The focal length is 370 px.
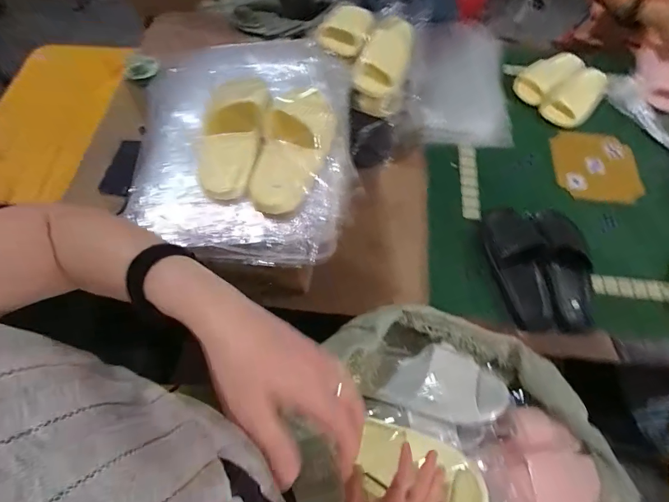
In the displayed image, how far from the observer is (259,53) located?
2.428ft

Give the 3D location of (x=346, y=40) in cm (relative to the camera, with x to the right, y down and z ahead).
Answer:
(2.8, -48.9, 85.3)

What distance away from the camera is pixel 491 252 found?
0.851 meters

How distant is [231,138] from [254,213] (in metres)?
0.150

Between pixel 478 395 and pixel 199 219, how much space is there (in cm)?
59.0

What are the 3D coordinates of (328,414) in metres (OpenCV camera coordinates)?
(-0.005, 0.124, 0.280)

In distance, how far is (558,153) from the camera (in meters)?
1.018

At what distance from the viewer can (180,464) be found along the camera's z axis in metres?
0.313

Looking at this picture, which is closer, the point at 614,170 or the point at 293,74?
the point at 293,74

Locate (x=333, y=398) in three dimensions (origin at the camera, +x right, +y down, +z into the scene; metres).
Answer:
(-0.001, 0.115, 0.285)

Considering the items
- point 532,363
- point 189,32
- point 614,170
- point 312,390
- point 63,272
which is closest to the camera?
point 312,390

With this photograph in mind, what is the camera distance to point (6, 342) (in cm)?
27.0

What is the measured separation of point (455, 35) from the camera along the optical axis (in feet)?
3.354

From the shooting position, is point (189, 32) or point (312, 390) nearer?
point (312, 390)

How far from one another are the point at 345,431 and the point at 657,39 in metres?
1.554

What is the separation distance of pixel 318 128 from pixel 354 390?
469 millimetres

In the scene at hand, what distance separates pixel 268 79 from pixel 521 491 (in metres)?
0.875

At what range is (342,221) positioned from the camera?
623 mm

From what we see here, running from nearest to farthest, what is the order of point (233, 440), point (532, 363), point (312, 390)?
point (312, 390) → point (233, 440) → point (532, 363)

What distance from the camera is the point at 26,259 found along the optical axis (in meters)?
0.313

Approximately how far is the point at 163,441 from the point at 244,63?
67.8 centimetres

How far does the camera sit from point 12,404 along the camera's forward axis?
23.9 centimetres

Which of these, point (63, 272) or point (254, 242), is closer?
point (63, 272)
